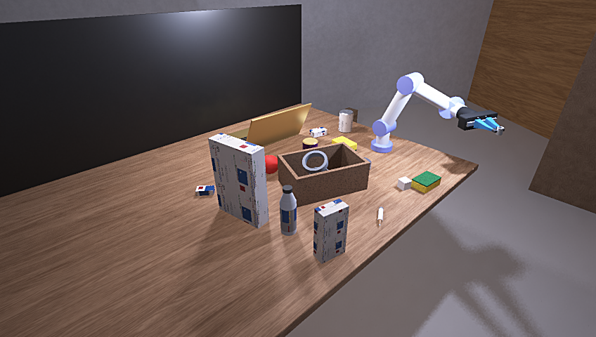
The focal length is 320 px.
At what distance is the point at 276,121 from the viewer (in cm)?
148.7

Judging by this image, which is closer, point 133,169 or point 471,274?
point 133,169

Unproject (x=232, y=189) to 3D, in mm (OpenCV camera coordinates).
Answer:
(-217, 68, 1052)

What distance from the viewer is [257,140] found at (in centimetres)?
151.1

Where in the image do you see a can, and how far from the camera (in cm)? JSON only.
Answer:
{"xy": [346, 121], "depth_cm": 168.9}

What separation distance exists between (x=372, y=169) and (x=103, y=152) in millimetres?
1195

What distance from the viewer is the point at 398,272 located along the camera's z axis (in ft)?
6.271

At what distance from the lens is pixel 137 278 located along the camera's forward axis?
885 millimetres

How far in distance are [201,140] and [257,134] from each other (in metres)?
0.371

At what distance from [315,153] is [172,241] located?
1.951 ft

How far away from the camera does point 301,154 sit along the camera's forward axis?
1286 mm

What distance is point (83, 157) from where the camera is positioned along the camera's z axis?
4.510ft

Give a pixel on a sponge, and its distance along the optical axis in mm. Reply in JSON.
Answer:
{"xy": [426, 182], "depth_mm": 1232}

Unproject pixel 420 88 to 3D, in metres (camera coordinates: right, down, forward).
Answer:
(0.506, -0.332, 1.316)

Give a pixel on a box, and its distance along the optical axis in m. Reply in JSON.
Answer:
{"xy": [240, 178], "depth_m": 0.999}

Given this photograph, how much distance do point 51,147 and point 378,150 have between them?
139.3 cm

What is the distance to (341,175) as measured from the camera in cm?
117.0

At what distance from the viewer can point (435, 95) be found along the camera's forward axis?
1.336 m

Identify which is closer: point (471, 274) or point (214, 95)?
point (214, 95)

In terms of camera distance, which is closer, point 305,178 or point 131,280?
point 131,280
